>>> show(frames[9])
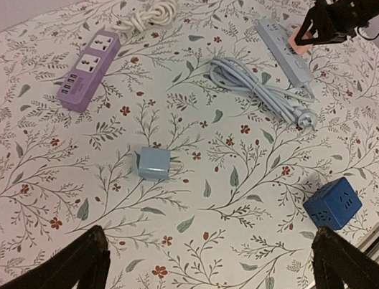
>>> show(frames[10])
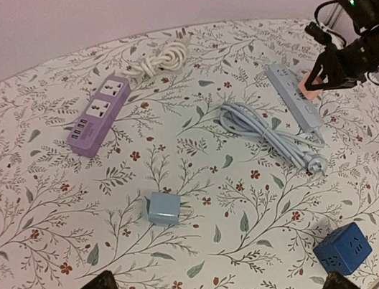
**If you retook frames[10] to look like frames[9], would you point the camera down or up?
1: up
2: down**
2: down

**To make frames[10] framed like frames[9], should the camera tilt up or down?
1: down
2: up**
1: down

